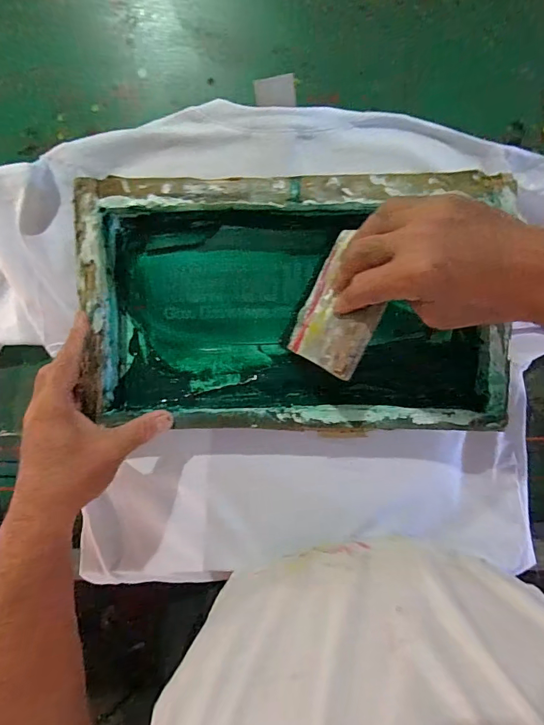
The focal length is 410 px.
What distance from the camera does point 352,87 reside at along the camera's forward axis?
418 mm

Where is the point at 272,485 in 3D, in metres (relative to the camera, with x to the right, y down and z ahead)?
(0.000, 0.136, 0.456)

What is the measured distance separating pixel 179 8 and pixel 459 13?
0.289 m

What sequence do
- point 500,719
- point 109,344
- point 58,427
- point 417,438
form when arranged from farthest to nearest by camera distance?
point 417,438
point 109,344
point 58,427
point 500,719

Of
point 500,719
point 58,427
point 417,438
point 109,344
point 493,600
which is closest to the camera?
point 500,719

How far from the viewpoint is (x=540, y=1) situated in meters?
0.424

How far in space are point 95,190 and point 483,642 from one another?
18.17 inches

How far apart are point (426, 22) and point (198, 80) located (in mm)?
243

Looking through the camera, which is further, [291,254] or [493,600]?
[291,254]

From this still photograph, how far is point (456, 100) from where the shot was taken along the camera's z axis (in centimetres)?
43.6

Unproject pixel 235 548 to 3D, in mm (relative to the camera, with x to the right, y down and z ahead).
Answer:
(-41, 206, 454)

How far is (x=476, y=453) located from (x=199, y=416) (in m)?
0.302

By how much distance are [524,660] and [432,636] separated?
50mm

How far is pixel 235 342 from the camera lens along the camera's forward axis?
1.426 ft

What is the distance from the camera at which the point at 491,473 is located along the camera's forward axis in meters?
0.453

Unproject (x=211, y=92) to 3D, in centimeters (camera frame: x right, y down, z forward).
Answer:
(-6.3, -28.1, 42.7)

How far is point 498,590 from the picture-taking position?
303 millimetres

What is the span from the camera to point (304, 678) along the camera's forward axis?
0.256m

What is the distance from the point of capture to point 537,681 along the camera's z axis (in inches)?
8.79

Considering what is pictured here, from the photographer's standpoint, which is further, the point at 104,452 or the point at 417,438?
the point at 417,438

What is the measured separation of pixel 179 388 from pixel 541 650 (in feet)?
1.149

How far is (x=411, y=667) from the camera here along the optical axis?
0.806 feet

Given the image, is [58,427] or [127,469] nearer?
[58,427]
